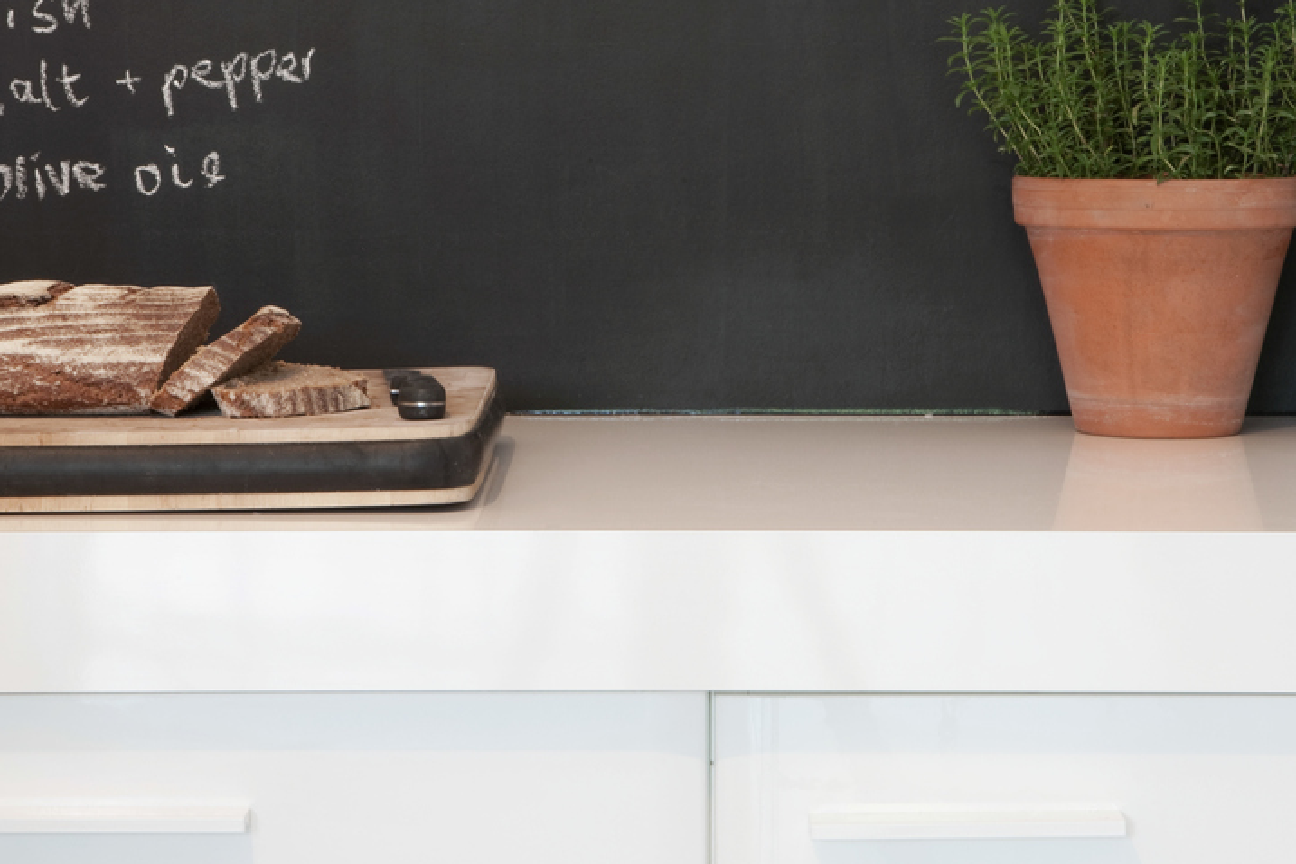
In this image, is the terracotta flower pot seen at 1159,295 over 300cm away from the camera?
No

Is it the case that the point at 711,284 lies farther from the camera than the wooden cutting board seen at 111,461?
Yes

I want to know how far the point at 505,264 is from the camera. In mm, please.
Its depth is about 1556mm.

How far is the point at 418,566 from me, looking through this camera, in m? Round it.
The point at 418,566 sits about 1.15m away.

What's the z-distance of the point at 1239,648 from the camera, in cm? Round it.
Somewhere near 114cm.

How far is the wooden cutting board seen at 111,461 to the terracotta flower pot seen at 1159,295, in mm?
Best guess: 624mm.

